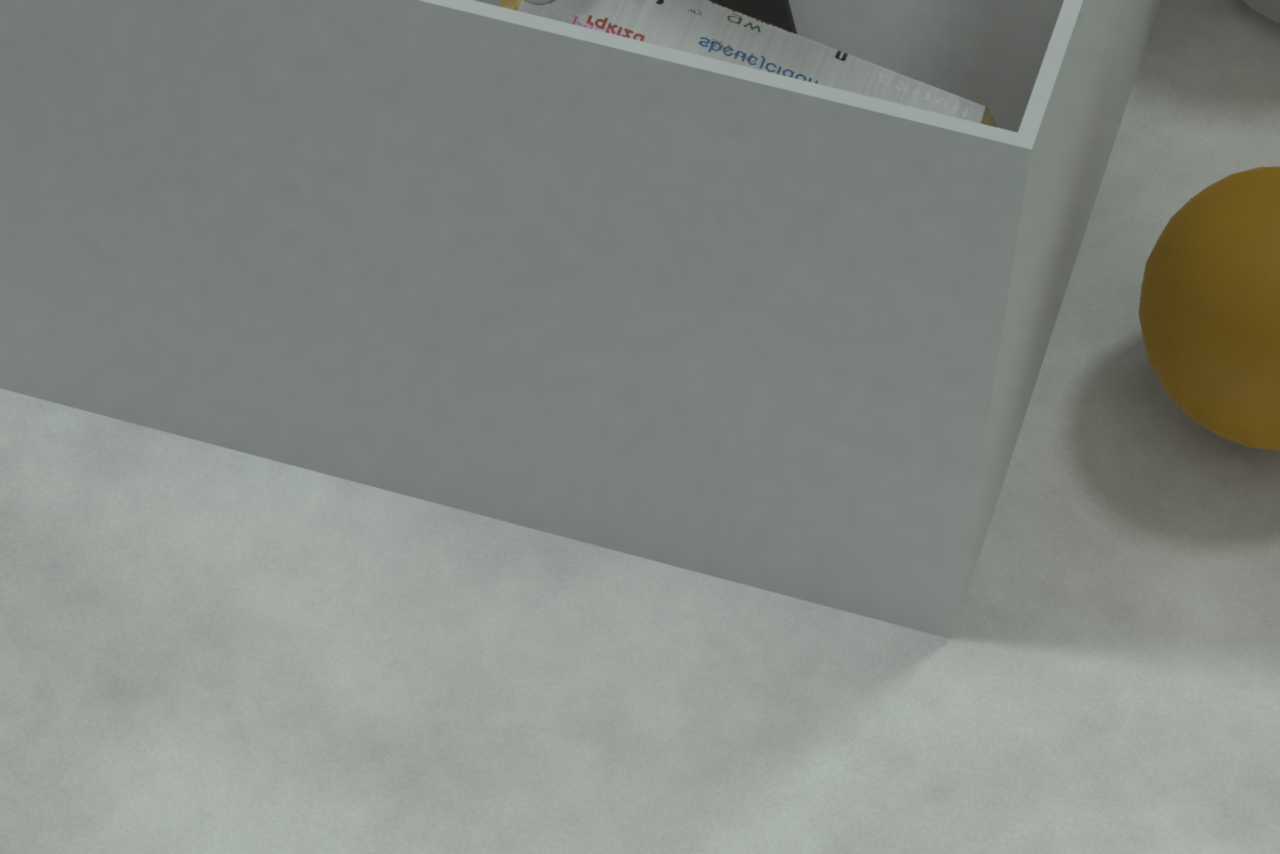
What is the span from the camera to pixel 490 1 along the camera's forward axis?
116.3 cm

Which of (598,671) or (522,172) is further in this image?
(598,671)

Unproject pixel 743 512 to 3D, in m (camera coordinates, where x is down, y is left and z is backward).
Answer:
(0.021, -0.025, -1.014)

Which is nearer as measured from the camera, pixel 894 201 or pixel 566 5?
pixel 894 201

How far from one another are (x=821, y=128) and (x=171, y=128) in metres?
0.161

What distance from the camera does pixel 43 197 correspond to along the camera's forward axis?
100.6cm

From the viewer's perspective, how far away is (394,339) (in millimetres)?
1006

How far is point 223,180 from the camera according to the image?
3.223 feet

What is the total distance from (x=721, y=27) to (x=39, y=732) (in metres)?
0.234

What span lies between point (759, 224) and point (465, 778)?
0.155 m

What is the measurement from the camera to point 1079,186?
3.472 ft

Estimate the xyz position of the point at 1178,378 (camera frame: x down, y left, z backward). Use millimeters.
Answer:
(-12, -134, -1044)

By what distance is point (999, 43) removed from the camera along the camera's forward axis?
1161 millimetres

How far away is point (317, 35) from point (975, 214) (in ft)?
0.501

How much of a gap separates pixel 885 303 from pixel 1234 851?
15.9cm

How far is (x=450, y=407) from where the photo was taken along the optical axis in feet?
3.340

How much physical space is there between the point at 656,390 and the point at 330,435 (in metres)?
0.095

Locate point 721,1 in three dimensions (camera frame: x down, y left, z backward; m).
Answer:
(-0.117, -0.023, -1.155)

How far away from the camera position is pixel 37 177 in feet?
3.285

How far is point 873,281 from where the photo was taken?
94.2 cm
